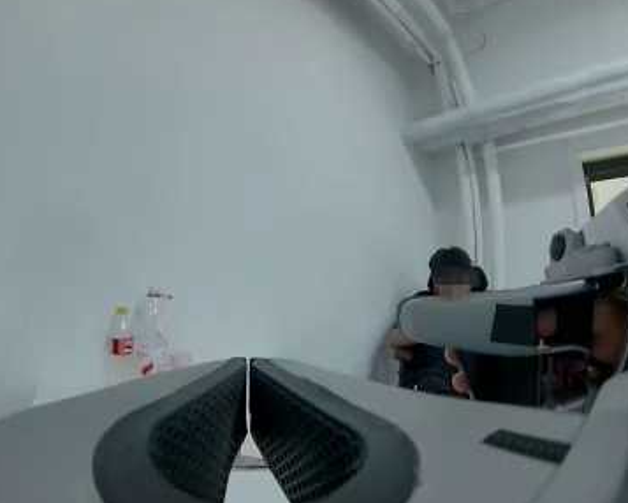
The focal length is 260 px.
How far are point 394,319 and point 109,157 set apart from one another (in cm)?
169.7

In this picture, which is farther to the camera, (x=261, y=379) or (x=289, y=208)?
(x=289, y=208)

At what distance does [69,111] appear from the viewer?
1.581 feet

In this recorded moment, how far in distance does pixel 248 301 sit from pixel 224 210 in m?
0.337

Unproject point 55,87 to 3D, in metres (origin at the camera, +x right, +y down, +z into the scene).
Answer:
(-0.710, -0.474, 0.441)

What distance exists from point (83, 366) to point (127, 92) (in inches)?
33.18

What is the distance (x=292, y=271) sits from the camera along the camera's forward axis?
42.37 inches

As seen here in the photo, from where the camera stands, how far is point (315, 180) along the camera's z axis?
119.3 cm

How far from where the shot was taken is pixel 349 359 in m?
1.347

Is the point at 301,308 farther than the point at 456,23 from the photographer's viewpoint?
No

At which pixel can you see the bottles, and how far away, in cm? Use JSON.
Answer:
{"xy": [122, 342], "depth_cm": 56.7}

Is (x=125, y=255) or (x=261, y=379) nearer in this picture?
(x=261, y=379)

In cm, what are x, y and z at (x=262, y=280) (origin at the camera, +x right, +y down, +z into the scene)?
(-18.5, 10.9, 96.8)

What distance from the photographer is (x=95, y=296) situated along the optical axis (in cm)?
55.7

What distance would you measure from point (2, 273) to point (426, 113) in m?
2.826

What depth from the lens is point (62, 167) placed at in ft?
1.586

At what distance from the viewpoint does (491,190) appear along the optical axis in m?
1.781

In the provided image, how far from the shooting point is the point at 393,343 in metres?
1.383
